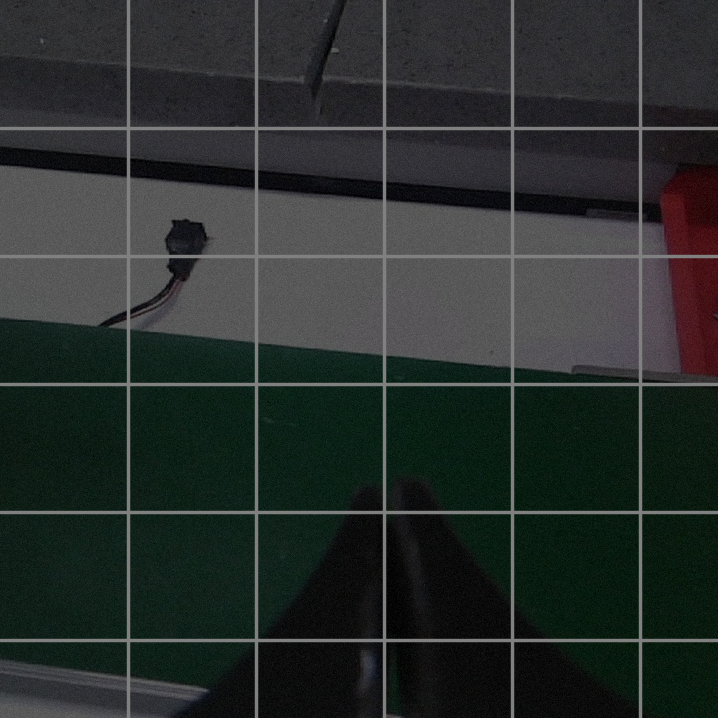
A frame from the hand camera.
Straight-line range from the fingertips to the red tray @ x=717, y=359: 345 mm.
